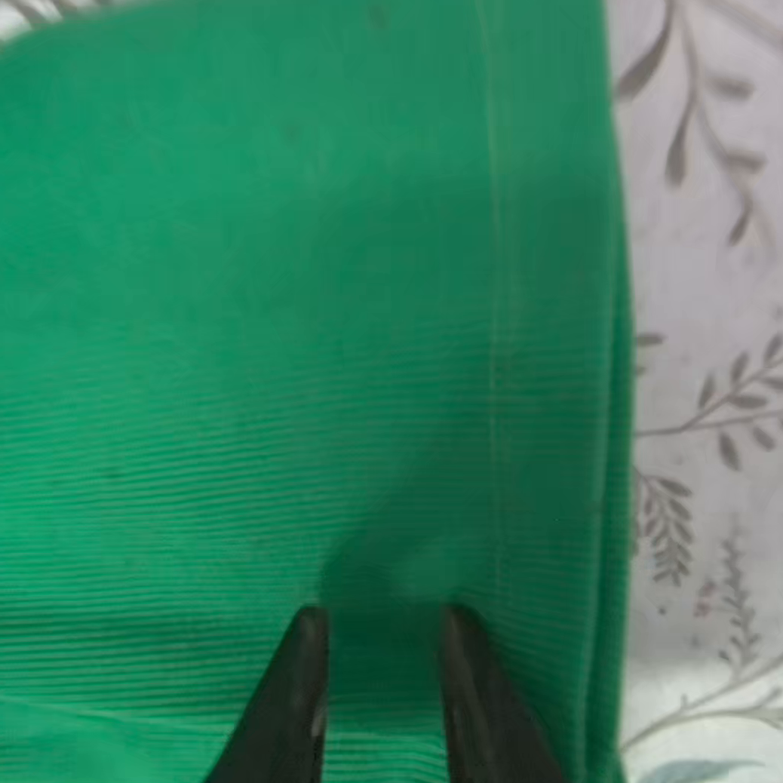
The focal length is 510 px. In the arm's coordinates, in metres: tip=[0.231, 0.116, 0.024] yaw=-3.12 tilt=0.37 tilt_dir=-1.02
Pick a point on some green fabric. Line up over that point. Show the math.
Green fabric: pixel (146, 331)
Going straight down, the gripper lands at: (385, 621)
Error right in the picture ≈ -0.047 m
Error up in the picture ≈ 0.053 m
Picture right, in the arm's axes = (cos(yaw), sin(yaw)) = (cos(-3.12), sin(-3.12)) = (-1.000, -0.022)
Picture up, in the arm's axes = (-sin(yaw), cos(yaw)) = (0.022, -1.000)
Move = error right · picture right + error up · picture up = -0.047 · (-1.000, -0.022) + 0.053 · (0.022, -1.000) = (0.048, -0.052) m
Target = tip + move = (0.231, 0.116) + (0.048, -0.052) = (0.279, 0.064) m
Distance to move = √(0.048² + (-0.052)²) = 0.071 m
Lined up to begin with (within 0.02 m)? 0.071 ≥ 0.02, so no
